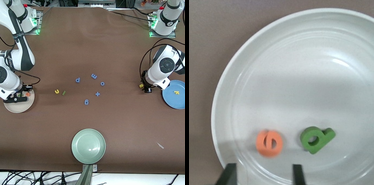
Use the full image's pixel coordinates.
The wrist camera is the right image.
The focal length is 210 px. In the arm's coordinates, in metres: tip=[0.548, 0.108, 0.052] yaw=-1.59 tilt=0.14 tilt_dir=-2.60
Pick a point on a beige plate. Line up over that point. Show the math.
Beige plate: at (365, 77)
Going straight down, the gripper lands at: (264, 149)
Error right in the picture ≈ 0.099 m
Error up in the picture ≈ 0.069 m
Picture right, in the arm's axes = (cos(yaw), sin(yaw)) = (cos(-1.59), sin(-1.59)) = (-0.019, -1.000)
Picture up, in the arm's axes = (-sin(yaw), cos(yaw)) = (1.000, -0.019)
Move = error right × picture right + error up × picture up = 0.099 × (-0.019, -1.000) + 0.069 × (1.000, -0.019) = (0.067, -0.100) m
Goal = tip + move = (0.548, 0.108) + (0.067, -0.100) = (0.615, 0.008) m
Length of the move = √(0.067² + (-0.100)²) = 0.120 m
Already lined up (within 0.02 m)? 0.120 ≥ 0.02, so no
